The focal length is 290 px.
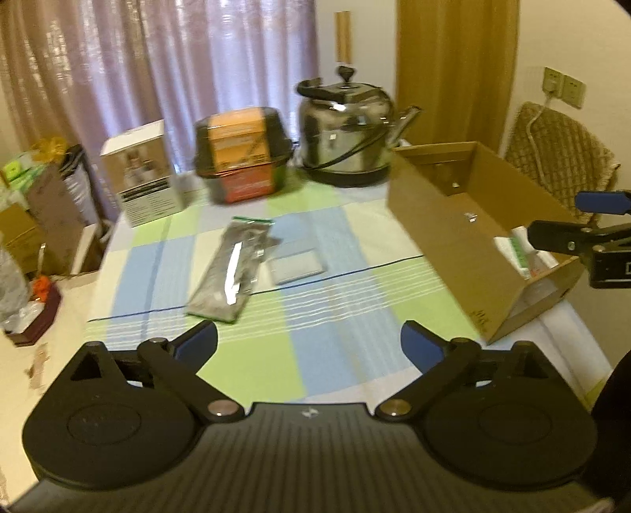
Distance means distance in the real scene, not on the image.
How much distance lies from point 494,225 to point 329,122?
1.302ft

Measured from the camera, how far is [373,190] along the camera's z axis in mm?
619

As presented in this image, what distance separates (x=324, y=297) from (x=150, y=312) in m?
0.277

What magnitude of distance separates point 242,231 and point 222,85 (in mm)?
1259

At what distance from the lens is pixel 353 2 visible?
742mm

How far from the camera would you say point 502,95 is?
2.552ft

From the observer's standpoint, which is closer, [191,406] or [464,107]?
[191,406]

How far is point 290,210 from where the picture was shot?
22.73 inches

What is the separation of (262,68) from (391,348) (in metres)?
1.465

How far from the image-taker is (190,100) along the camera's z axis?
1.294m

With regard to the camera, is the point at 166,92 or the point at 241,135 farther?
the point at 166,92

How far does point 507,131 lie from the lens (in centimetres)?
85.6

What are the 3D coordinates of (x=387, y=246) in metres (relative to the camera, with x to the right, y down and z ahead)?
(0.133, -0.012, 0.493)

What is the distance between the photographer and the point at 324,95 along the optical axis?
48.5 cm

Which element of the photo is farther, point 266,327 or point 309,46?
point 309,46

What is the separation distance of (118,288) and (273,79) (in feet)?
4.392

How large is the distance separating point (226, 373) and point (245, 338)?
0.057 metres

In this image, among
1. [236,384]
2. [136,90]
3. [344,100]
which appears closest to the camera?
[236,384]

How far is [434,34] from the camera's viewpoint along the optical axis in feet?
1.989

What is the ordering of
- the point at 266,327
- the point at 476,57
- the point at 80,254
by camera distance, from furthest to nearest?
the point at 80,254 > the point at 476,57 > the point at 266,327

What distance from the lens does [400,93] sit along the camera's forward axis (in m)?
0.724

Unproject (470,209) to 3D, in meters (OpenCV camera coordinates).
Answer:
(0.341, -0.092, 0.556)

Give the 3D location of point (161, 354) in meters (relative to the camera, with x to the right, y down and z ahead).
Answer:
(-0.047, 0.032, 0.081)
